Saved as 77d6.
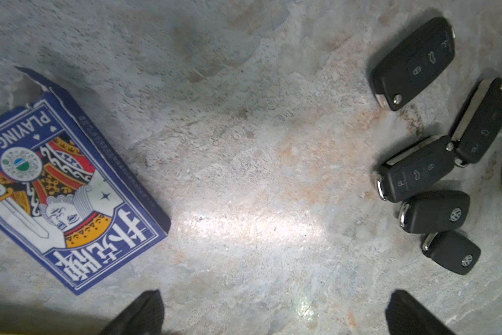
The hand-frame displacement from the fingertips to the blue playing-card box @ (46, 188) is 11 centimetres left, 3 centimetres up and 4 centimetres forward.
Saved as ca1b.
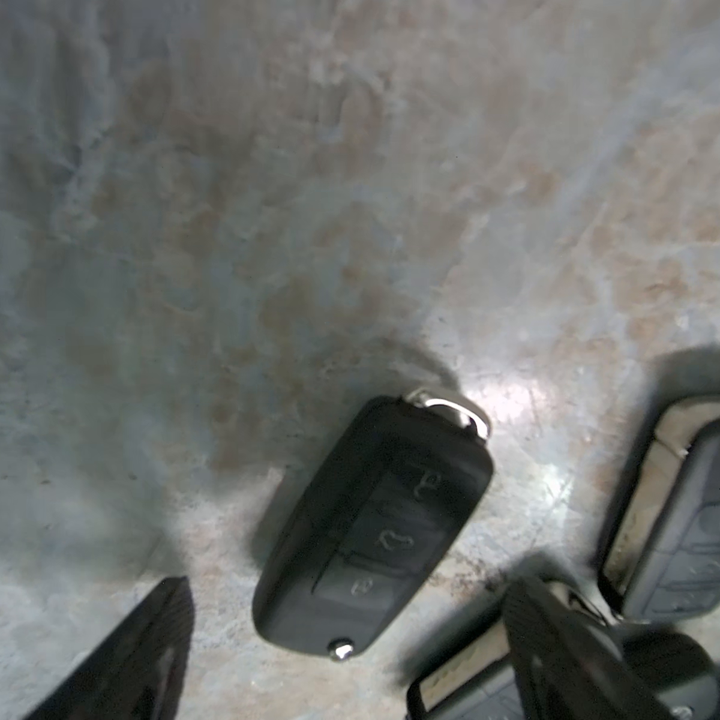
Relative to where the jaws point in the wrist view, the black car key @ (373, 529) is 2 centimetres up.
